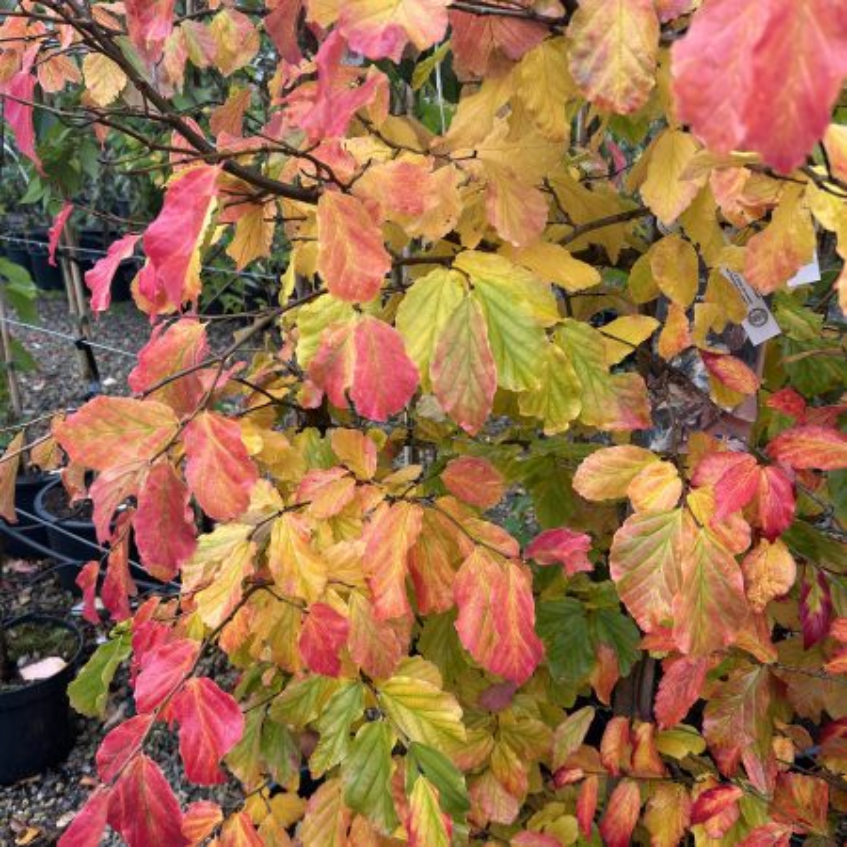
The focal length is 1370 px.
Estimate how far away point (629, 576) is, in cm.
92.4
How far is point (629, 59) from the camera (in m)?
0.826
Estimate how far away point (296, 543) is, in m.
1.002
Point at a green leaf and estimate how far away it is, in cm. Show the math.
Pixel: (511, 317)
Edges: (492, 255), (533, 386)
Size in the image = √((533 - 492)² + (386 - 255)²) = 137 px
Real size ≈ 9.2 cm
Depth = focal length · real size / size in the image = 1370 · 9.2 / 137 = 92.0 cm
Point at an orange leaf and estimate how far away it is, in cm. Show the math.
Pixel: (465, 367)
Edges: (463, 300), (469, 433)
Size in the image = √((469 - 463)² + (433 - 300)²) = 133 px
Real size ≈ 8.7 cm
Depth = focal length · real size / size in the image = 1370 · 8.7 / 133 = 89.6 cm
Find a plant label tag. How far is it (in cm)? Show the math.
Pixel: (755, 311)
Edges: (735, 271), (767, 339)
Size in the image = √((767 - 735)² + (339 - 271)²) = 75 px
Real size ≈ 5.8 cm
Depth = focal length · real size / size in the image = 1370 · 5.8 / 75 = 105.9 cm
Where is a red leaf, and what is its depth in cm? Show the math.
Pixel: (177, 239)
Edges: (157, 313), (200, 166)
Size in the image = √((200 - 157)² + (313 - 166)²) = 153 px
Real size ≈ 9.4 cm
Depth = focal length · real size / size in the image = 1370 · 9.4 / 153 = 84.2 cm
